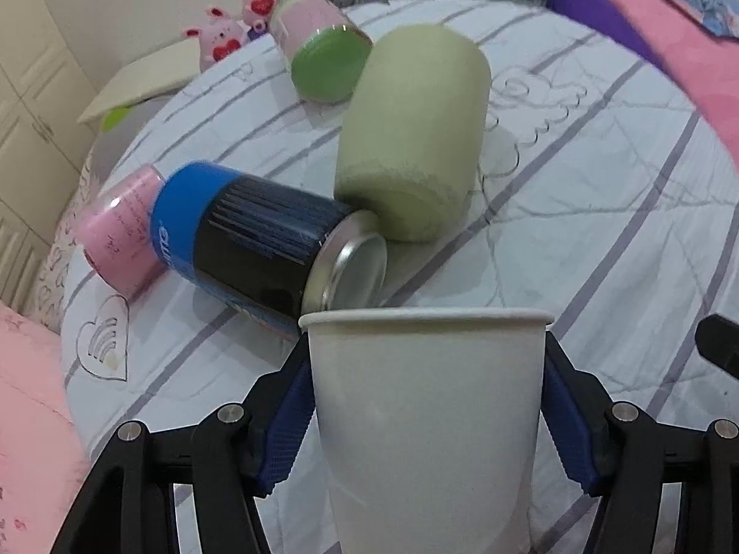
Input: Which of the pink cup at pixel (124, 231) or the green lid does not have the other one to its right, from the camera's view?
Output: the green lid
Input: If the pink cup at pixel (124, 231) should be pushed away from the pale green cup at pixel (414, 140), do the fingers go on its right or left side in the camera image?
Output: right
